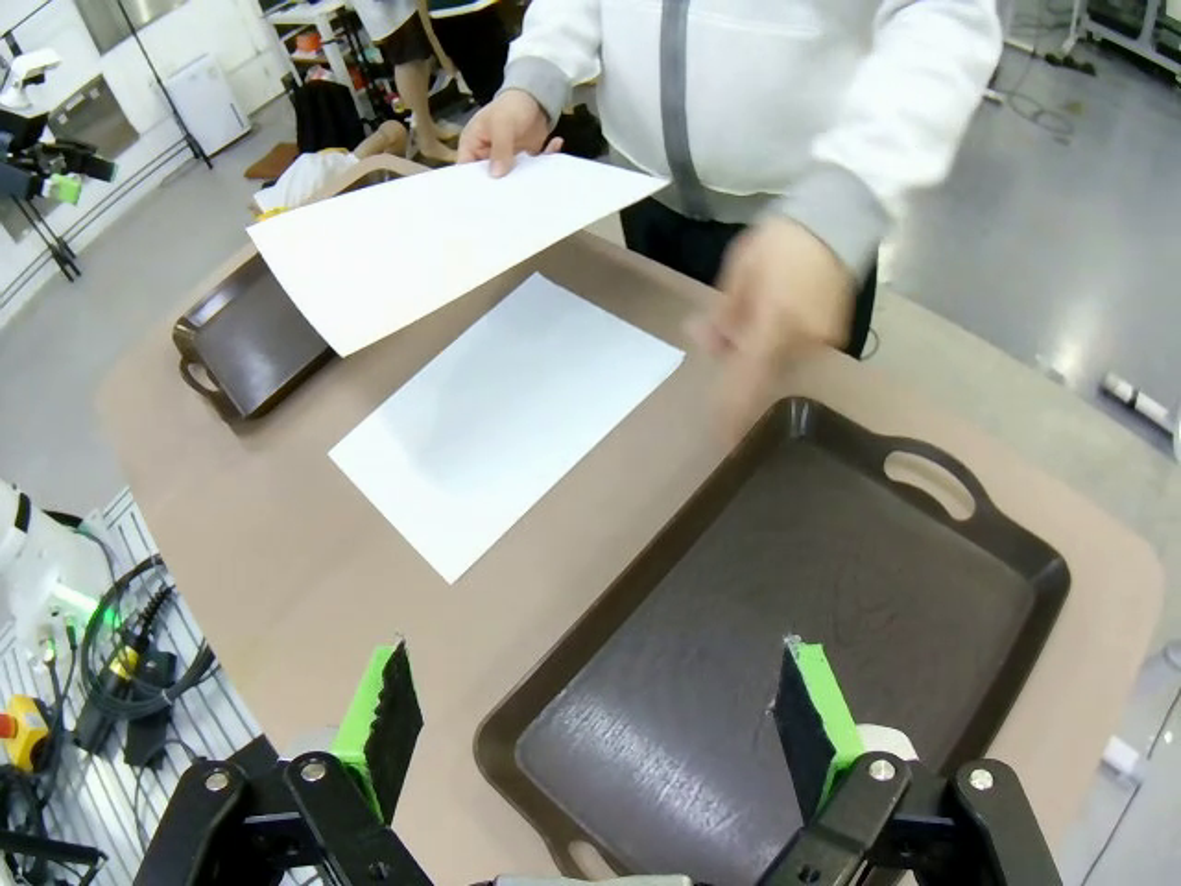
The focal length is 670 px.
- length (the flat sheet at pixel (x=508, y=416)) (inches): 11.8
